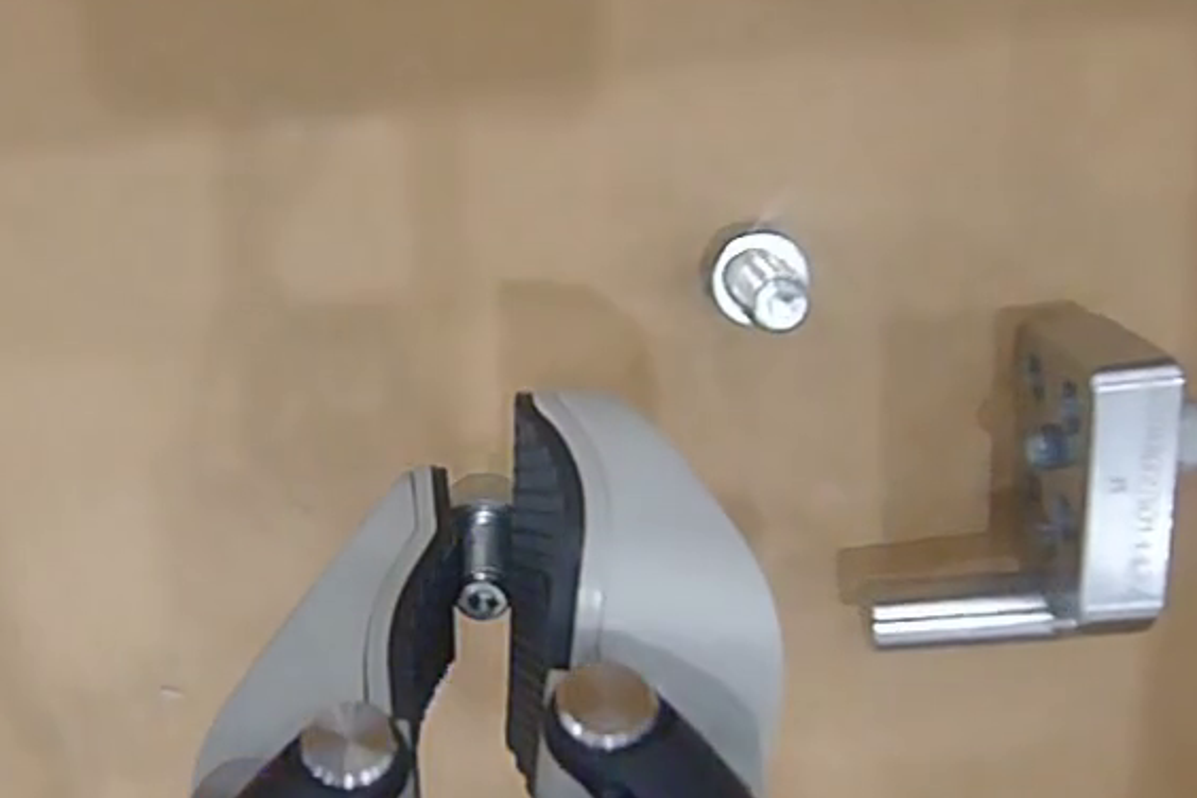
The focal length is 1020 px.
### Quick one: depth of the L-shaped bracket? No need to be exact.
0.12 metres

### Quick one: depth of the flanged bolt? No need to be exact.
0.13 metres

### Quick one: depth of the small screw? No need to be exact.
0.12 metres

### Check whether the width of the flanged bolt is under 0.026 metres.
yes

